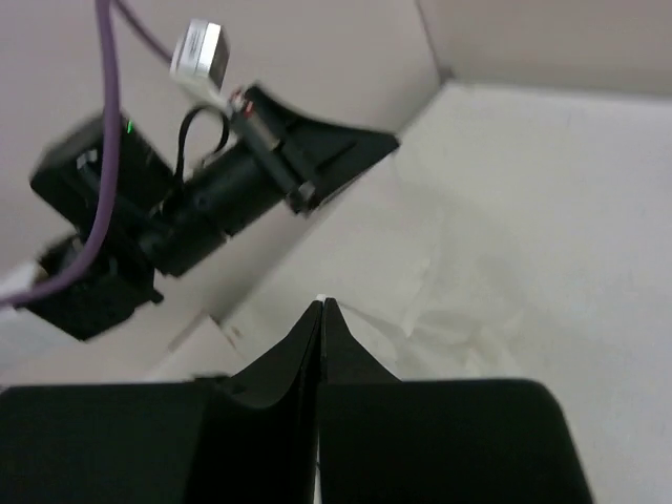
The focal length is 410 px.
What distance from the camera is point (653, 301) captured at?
18.02 inches

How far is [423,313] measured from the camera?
0.593 m

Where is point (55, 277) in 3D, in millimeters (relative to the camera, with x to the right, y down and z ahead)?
(-201, 16, 290)

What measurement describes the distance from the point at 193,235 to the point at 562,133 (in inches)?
24.80

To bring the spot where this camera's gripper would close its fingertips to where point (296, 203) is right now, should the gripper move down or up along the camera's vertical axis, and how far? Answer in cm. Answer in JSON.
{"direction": "up", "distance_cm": 6.0}

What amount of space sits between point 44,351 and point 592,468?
50.5cm

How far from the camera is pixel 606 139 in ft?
2.048

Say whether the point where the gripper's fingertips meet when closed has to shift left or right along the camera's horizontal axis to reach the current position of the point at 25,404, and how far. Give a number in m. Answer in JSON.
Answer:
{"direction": "left", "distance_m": 0.021}

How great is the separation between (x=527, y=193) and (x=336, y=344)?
2.032 ft

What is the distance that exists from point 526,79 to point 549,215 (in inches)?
12.99

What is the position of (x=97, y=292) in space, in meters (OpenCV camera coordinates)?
(-0.173, 0.026, 0.294)

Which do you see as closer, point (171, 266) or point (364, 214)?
point (171, 266)

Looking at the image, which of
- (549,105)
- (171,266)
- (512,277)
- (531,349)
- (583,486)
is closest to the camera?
(583,486)

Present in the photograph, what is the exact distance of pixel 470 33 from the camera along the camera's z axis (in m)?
0.783

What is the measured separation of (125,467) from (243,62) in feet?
2.419

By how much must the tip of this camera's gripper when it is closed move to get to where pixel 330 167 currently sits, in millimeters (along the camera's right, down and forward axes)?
(-1, -87, 169)

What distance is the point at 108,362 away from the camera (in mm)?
727

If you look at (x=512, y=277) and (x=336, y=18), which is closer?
(x=512, y=277)

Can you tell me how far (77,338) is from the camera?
0.322 m

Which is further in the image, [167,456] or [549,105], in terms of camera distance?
[549,105]

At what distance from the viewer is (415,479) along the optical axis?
0.029 m

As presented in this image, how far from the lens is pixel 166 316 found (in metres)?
0.761

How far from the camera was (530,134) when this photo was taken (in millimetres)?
705

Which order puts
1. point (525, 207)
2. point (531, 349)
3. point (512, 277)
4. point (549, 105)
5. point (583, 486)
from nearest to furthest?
point (583, 486) < point (531, 349) < point (512, 277) < point (525, 207) < point (549, 105)

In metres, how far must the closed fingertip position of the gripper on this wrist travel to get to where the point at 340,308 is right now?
0.528

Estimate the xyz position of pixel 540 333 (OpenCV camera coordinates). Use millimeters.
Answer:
(245, 94, 497)

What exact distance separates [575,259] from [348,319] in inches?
13.01
